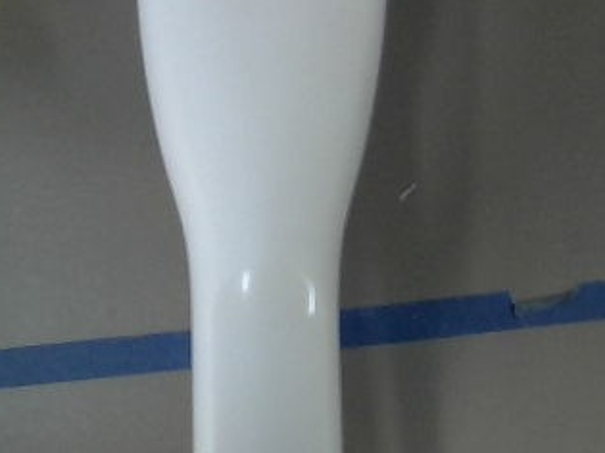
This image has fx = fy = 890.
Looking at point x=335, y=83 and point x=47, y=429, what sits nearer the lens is point x=335, y=83.
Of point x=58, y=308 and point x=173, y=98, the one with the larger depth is point x=58, y=308.
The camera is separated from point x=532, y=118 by 21.7cm.
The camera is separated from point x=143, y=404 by 21.5cm.
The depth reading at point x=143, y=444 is 21.6cm.
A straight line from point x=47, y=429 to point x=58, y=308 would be 3.1cm long.
